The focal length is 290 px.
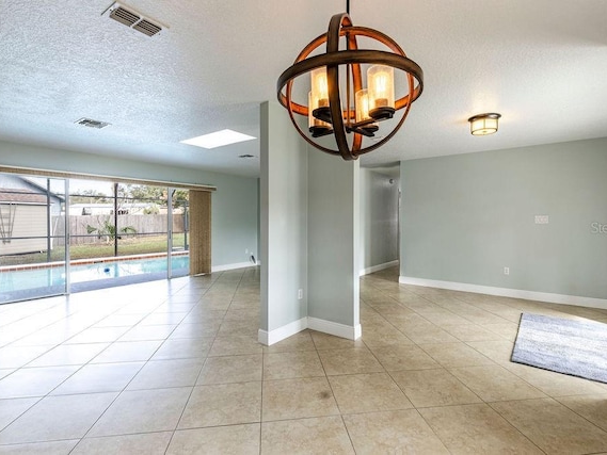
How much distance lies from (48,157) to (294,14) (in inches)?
212

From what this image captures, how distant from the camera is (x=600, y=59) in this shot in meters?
2.16

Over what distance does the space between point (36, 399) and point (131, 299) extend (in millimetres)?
2898

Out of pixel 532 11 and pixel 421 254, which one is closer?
pixel 532 11

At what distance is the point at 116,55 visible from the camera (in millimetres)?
2222

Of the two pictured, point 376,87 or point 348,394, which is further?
point 348,394

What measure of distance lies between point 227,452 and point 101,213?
27.5 feet

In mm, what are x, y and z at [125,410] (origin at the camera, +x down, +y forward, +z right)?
(1275, 2088, -1234)

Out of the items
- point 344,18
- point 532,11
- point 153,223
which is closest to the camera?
point 344,18

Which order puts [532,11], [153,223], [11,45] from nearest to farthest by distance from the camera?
1. [532,11]
2. [11,45]
3. [153,223]

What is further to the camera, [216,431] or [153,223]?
[153,223]

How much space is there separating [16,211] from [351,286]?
18.5ft

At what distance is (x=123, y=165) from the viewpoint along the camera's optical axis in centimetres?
595

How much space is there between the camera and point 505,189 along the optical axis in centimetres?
498

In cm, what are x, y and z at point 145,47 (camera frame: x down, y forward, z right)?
(-126, 210, -110)

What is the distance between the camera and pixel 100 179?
5.61 meters

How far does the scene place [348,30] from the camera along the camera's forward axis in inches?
44.5

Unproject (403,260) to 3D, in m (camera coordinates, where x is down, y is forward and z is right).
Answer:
(0.69, 6.04, 2.09)

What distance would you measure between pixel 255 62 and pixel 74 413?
2830 millimetres

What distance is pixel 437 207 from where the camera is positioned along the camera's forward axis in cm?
566

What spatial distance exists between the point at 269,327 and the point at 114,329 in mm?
1992

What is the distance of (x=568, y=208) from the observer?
450 cm

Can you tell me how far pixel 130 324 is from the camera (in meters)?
3.82
